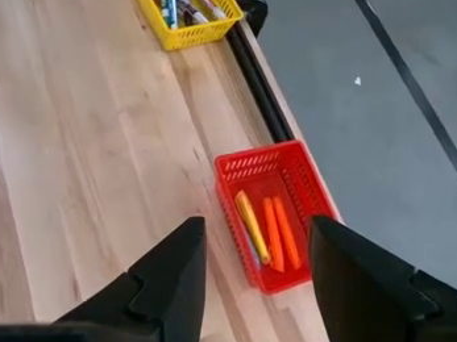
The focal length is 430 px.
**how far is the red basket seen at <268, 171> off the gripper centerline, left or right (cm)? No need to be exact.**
5cm right.

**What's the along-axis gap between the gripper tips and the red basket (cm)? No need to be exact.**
About 39cm.

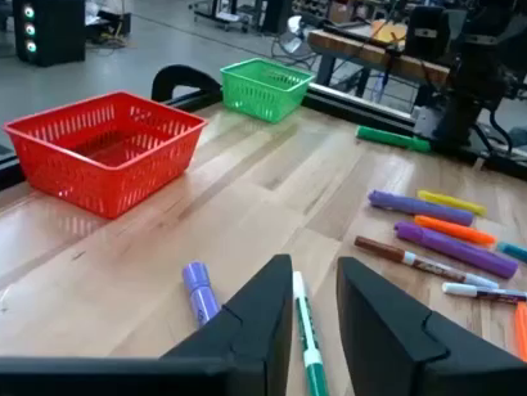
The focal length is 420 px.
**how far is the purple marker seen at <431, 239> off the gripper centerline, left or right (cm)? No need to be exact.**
14cm right.

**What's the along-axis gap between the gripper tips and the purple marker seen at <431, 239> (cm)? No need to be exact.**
About 29cm.

